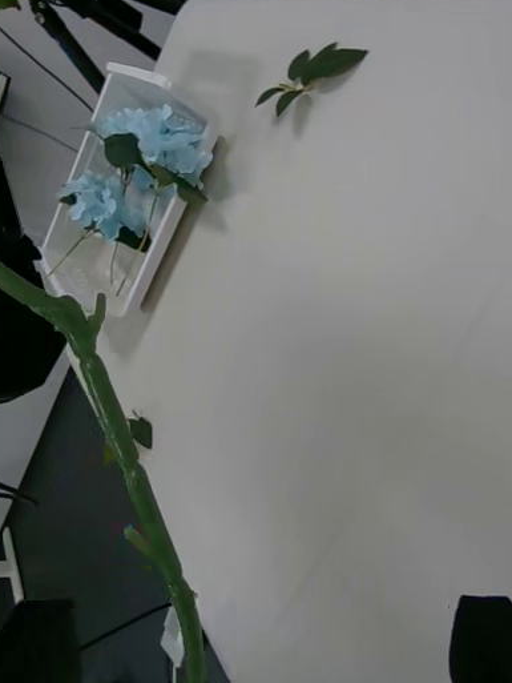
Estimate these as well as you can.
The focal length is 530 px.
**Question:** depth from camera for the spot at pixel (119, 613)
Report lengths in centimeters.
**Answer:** The camera is 207.6 cm from the spot at pixel (119, 613).

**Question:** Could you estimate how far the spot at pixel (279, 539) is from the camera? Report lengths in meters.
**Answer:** Estimated at 0.543 m.

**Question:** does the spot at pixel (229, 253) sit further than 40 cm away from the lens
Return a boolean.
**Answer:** True

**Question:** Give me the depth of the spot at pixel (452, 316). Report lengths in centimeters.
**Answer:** Approximately 45.3 cm.

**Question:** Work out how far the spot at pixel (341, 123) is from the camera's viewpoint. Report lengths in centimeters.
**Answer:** Maybe 61.2 cm.

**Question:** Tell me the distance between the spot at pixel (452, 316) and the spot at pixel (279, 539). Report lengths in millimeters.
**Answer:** roughly 286 mm

